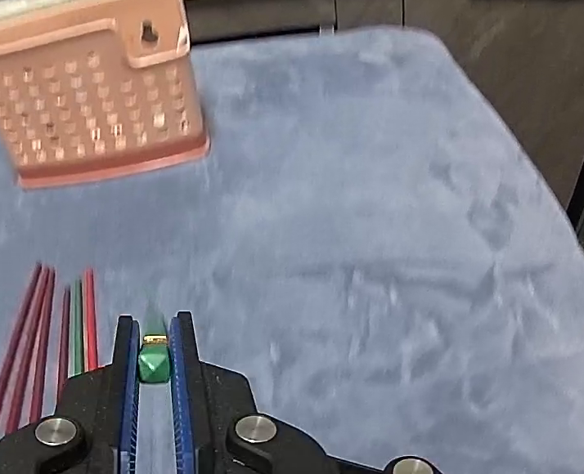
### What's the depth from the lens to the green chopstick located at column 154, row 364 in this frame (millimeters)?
Around 117 mm.

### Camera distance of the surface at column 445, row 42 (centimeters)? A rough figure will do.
Around 84 cm.

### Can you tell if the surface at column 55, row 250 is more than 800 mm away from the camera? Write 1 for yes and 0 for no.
0

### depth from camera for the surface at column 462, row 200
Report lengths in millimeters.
Around 397 mm.

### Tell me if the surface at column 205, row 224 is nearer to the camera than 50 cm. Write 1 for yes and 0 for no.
1

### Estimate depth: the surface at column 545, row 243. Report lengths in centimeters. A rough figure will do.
Around 36 cm.

